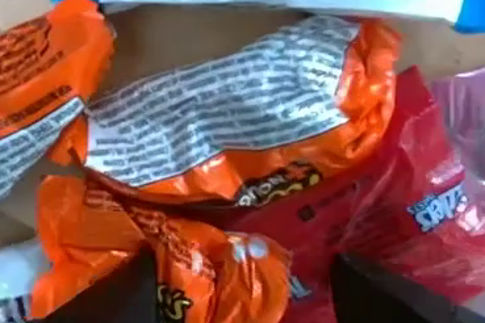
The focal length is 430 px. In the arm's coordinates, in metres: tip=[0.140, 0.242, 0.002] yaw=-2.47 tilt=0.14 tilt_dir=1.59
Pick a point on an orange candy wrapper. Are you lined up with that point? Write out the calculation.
Orange candy wrapper: pixel (224, 269)
Where the gripper would land: (253, 268)
Offset right in the picture ≈ -0.007 m
Offset up in the picture ≈ 0.008 m
Picture right, in the arm's axes = (cos(yaw), sin(yaw)) = (cos(-2.47), sin(-2.47)) = (-0.783, -0.622)
Picture up, in the arm's axes = (-sin(yaw), cos(yaw)) = (0.622, -0.783)
Move = offset right × picture right + offset up × picture up = -0.007 × (-0.783, -0.622) + 0.008 × (0.622, -0.783) = (0.010, -0.002) m
Goal = tip + move = (0.140, 0.242) + (0.010, -0.002) = (0.150, 0.240) m
Distance to move = √(0.010² + (-0.002)²) = 0.010 m
Lined up (within 0.02 m)? 0.010 < 0.02, so yes
